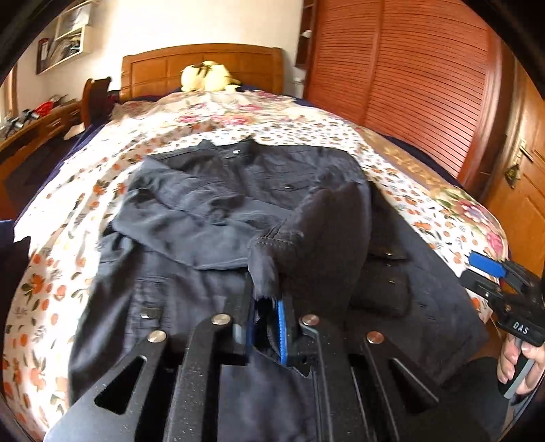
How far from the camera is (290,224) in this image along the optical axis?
0.508ft

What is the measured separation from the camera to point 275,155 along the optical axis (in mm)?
509

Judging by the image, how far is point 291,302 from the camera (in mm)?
85

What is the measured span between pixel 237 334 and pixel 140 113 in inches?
57.46

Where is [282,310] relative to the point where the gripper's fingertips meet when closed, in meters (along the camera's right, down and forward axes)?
(0.007, -0.001, -0.050)

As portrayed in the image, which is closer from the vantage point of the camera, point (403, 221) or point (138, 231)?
point (138, 231)

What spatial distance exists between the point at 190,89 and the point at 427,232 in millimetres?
1622

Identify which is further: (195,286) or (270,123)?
(270,123)

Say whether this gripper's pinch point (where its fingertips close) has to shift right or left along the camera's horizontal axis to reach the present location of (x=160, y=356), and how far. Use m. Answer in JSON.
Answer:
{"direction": "left", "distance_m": 0.034}

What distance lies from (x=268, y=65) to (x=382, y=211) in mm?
1801

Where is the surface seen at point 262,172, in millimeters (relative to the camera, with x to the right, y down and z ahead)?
(-10, -121, 450)

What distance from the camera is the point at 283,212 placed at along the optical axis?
0.33 m

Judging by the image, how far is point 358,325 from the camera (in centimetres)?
18.0

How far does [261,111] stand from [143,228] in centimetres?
100.7

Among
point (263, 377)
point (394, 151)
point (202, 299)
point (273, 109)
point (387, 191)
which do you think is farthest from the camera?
point (273, 109)

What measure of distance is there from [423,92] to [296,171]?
0.78 metres

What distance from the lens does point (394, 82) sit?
703 mm

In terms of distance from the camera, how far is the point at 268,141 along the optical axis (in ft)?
2.07

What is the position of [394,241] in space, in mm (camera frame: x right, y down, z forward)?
(208, 21, 297)

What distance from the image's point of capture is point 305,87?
139.9cm

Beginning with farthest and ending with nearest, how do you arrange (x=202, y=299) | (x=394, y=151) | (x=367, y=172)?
(x=394, y=151) → (x=367, y=172) → (x=202, y=299)

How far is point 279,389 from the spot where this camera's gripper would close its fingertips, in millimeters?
97

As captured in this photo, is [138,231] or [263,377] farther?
[138,231]

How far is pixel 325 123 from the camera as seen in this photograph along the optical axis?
80.9 cm

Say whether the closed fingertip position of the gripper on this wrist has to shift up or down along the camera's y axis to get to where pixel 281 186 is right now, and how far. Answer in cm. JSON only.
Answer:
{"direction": "up", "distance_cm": 11.7}

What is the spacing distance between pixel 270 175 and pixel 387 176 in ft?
1.15

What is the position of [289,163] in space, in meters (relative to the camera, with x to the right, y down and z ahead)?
(0.053, -0.156, 0.486)
